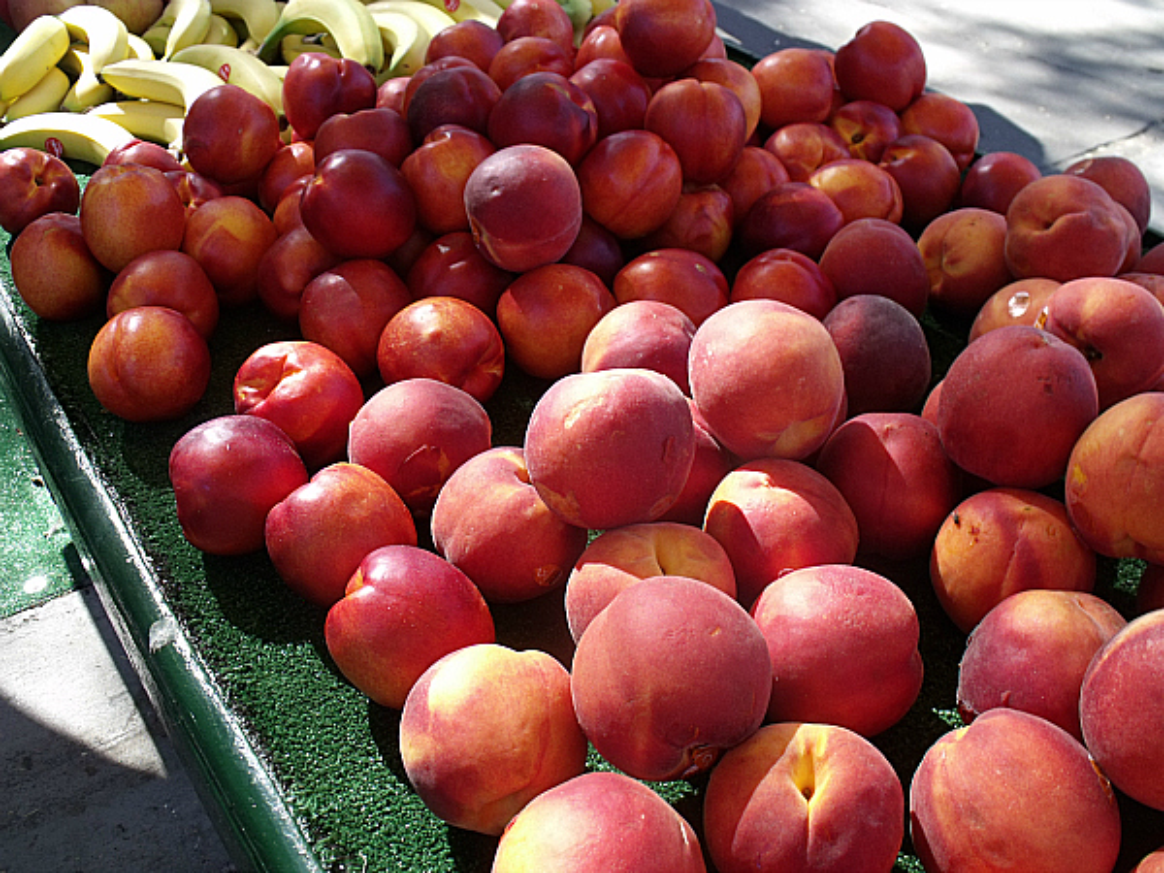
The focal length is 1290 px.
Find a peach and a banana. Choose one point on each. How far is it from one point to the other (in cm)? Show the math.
Peach: pixel (670, 678), depth: about 52.2 cm
Banana: pixel (160, 80), depth: about 103.4 cm
Difference across the image: about 53.7 cm
Depth difference = 103.4 - 52.2 = 51.2 cm
Total distance = sqrt(difference across the image^2 + depth difference^2) = sqrt(53.7^2 + 51.2^2) = 74.2 cm
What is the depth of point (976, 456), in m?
0.627
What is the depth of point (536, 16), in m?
0.957
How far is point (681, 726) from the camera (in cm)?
52.2
